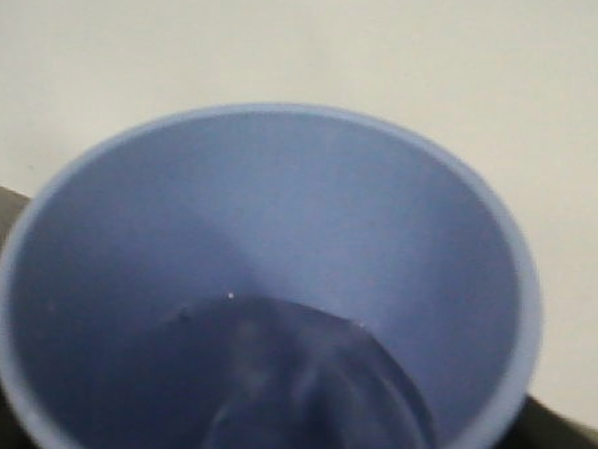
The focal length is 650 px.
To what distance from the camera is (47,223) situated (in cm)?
11.2

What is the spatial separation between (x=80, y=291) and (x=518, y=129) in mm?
297

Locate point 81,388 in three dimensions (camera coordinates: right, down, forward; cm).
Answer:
(-4.0, 3.1, 12.0)

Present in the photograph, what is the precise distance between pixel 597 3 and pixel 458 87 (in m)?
0.074

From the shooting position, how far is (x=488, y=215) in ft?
0.377

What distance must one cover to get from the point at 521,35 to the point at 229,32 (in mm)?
159

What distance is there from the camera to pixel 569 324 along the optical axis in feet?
1.345

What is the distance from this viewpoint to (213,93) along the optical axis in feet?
1.320

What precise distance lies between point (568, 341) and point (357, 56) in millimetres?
220

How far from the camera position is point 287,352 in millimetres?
158

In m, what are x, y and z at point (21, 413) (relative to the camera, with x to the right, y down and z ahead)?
(-0.038, 0.026, 0.088)

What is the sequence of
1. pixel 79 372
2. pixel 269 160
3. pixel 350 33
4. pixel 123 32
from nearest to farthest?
pixel 79 372 < pixel 269 160 < pixel 350 33 < pixel 123 32

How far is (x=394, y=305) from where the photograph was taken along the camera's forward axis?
14.4 cm

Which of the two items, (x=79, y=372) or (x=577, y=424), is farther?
(x=577, y=424)

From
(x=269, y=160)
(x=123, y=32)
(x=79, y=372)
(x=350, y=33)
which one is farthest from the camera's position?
(x=123, y=32)

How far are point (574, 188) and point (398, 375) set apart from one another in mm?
266

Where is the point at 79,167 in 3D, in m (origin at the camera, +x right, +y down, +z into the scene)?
(-0.041, -0.011, 0.120)

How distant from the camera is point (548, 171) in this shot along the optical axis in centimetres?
37.0

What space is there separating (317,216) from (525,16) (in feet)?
0.781

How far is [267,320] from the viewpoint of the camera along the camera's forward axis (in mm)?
160

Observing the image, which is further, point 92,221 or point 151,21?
point 151,21

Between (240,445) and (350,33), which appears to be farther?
(350,33)

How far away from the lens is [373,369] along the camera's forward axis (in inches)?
5.85
